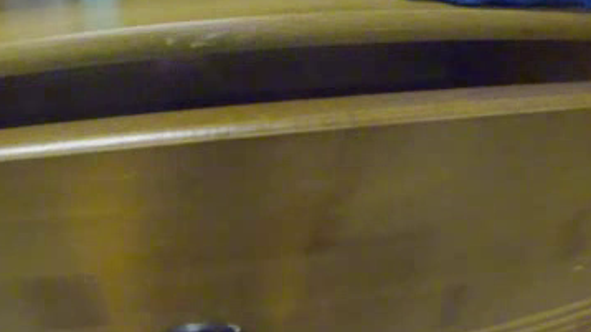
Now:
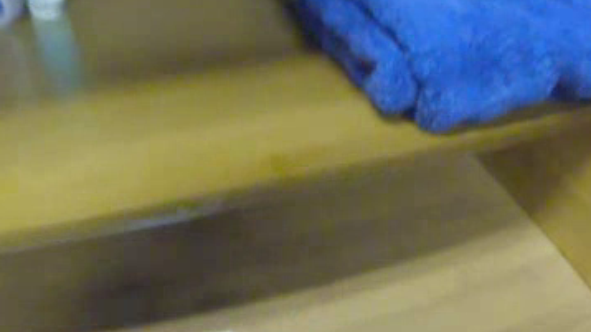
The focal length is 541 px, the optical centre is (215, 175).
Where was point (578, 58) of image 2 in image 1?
out of view
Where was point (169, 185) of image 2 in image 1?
[166, 25]
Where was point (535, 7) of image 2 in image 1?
out of view
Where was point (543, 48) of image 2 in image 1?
out of view
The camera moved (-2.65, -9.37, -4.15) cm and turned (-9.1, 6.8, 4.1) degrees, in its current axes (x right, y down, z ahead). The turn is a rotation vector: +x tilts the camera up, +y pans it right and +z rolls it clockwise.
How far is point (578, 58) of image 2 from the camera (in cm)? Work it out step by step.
In image 1: out of view, so can't triangulate
Depth ≈ 20.5 cm
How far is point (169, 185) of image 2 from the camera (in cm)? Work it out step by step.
In image 1: (166, 25)
Lens distortion: too large to triangulate
Depth ≈ 21.4 cm
